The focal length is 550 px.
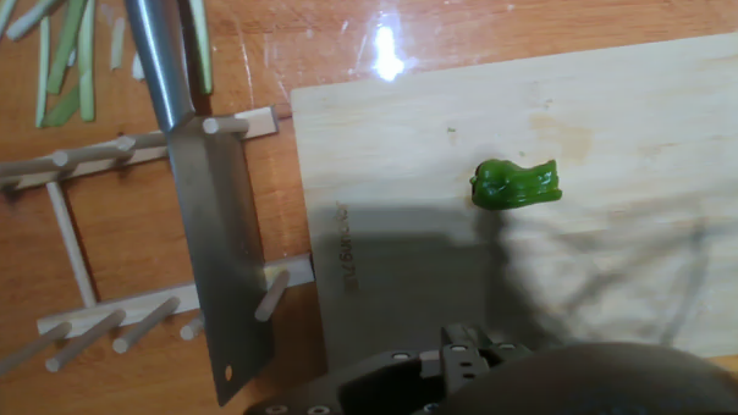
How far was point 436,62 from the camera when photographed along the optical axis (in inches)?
16.27

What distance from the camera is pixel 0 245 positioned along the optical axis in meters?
0.428

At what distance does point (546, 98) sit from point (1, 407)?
492 mm

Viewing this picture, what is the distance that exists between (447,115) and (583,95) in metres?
0.099

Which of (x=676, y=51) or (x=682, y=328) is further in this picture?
(x=682, y=328)

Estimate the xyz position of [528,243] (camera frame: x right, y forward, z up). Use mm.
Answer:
(120, 417, -27)

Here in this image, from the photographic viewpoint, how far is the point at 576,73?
402 mm

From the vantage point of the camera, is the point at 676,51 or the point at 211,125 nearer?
the point at 211,125

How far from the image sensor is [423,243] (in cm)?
41.6

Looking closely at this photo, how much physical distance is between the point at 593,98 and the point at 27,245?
44.1 centimetres

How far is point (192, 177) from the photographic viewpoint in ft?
1.114

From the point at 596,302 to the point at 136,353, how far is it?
36.4 cm

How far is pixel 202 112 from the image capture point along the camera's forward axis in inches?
16.40

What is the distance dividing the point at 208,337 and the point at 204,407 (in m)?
0.142

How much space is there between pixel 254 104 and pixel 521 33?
0.205m

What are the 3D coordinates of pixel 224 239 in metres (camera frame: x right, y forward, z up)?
(-0.097, 0.370, -0.022)

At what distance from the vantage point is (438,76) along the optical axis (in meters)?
0.401

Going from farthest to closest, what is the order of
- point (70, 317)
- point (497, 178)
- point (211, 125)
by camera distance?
point (70, 317), point (497, 178), point (211, 125)

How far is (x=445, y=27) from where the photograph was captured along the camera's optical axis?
0.410 m

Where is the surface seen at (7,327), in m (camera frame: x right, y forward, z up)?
(-0.286, 0.437, -0.095)

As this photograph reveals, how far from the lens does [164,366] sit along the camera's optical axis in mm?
443

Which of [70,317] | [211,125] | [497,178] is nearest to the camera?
[211,125]
